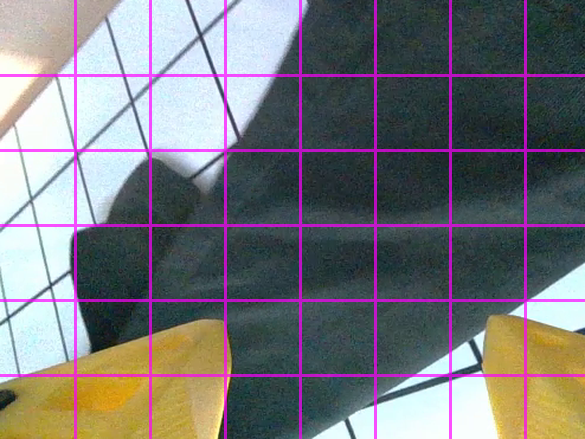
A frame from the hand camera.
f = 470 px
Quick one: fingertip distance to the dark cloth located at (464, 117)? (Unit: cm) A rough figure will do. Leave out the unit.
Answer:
15
